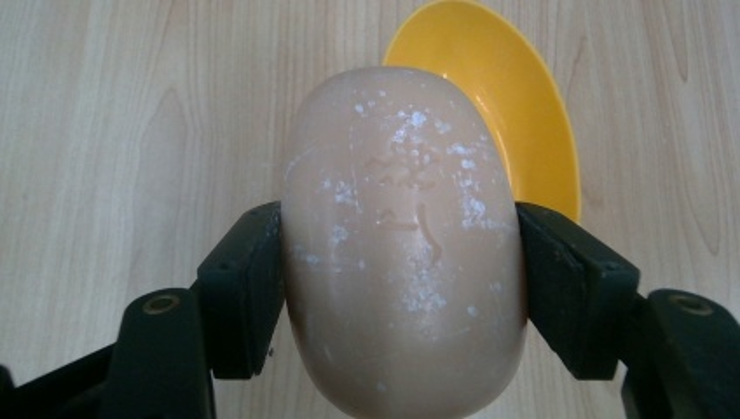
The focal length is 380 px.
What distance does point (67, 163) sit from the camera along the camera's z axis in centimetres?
18.6

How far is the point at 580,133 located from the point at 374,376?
0.623 feet

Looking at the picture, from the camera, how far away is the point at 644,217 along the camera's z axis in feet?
0.65

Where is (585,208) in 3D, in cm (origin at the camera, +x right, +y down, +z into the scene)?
(11.3, 0.0, 19.7)

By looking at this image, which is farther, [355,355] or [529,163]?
[529,163]

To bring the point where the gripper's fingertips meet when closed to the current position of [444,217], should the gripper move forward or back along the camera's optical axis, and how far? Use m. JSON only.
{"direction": "back", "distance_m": 0.037}

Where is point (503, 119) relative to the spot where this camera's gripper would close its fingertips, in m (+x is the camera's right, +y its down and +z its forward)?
(0.050, -0.046, 0.053)

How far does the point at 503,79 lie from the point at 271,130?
113 millimetres

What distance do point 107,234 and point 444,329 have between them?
6.96 inches

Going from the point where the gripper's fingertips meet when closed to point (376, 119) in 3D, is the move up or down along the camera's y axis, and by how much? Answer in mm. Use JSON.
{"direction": "up", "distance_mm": 25}

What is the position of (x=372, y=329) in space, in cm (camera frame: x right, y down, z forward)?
(0.1, 2.3, 7.2)

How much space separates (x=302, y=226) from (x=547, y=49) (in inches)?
7.94

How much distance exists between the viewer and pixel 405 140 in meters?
0.08

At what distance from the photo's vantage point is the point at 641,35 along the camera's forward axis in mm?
220

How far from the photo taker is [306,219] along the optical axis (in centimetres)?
7.8

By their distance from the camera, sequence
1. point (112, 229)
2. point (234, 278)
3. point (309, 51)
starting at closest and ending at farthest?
point (234, 278) → point (112, 229) → point (309, 51)

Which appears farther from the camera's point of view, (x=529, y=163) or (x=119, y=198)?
(x=119, y=198)

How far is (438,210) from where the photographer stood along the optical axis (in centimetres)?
7.6

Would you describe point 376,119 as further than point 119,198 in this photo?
No

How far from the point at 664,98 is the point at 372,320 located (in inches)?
9.18

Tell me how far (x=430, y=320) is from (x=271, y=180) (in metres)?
0.14

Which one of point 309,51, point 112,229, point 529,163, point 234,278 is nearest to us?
point 234,278

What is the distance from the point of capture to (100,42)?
19.8 cm

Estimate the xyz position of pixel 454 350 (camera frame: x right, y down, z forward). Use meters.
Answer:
(0.017, 0.027, 0.073)

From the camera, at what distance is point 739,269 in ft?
0.64

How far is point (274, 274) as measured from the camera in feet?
0.27

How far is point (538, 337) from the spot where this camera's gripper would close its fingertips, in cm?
11.7
